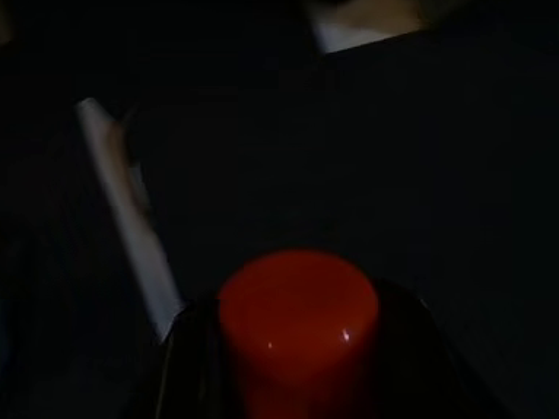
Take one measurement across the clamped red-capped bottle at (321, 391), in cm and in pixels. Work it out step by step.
True size ≈ 2.0 cm
Edge pixels: (234, 391), (369, 391)
Apparent size = 369 − 234 = 135 px
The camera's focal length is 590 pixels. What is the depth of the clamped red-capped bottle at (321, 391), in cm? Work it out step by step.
Depth = focal length × true size ÷ apparent size = 590 × 2.0 ÷ 135 = 8.7 cm
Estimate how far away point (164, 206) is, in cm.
67.9
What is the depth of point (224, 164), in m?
0.71
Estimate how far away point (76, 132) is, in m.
0.66
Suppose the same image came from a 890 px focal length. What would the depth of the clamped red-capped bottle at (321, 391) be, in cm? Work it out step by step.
Depth = focal length × true size ÷ apparent size = 890 × 2.0 ÷ 135 = 13.2 cm
